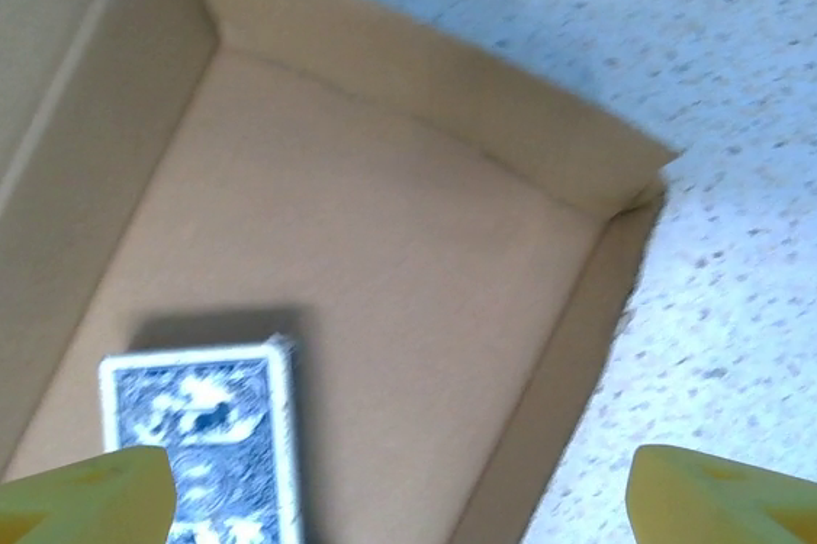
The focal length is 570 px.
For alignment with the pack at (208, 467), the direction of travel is left.
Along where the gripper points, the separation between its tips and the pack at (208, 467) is 7.0 cm.
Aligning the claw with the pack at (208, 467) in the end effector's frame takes 6.2 cm to the left and 7.2 cm down.
